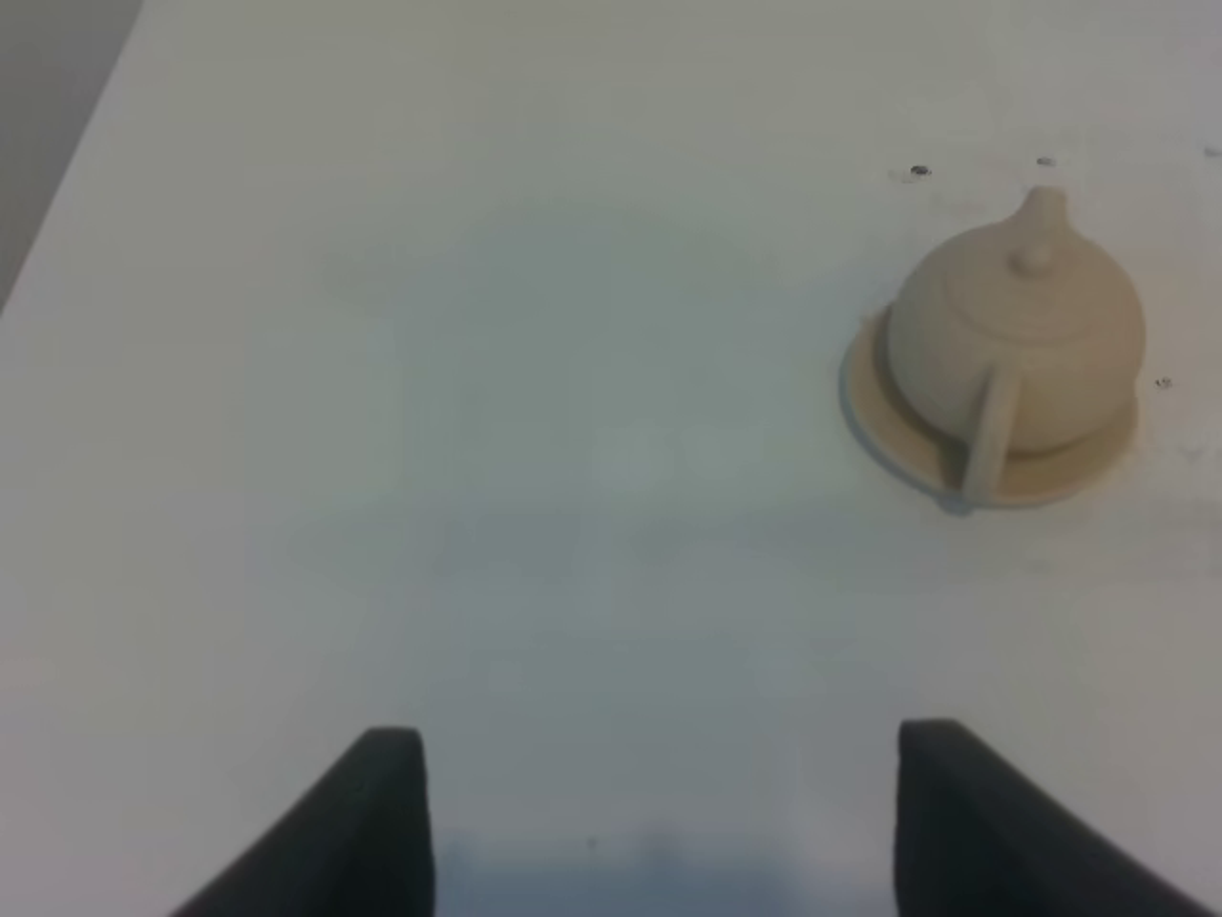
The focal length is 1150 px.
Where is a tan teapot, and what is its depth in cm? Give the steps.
Location: (1012, 344)
Edge pixels: (918, 416), (1131, 283)
Size in the image = √((1131 - 918)² + (416 - 283)²) = 251 px
Actual size ≈ 8.6 cm
Depth = focal length · actual size / size in the image = 1150 · 8.6 / 251 = 39.4 cm
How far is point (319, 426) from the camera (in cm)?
44.3
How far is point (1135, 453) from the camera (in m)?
0.443
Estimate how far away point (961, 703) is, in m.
0.386
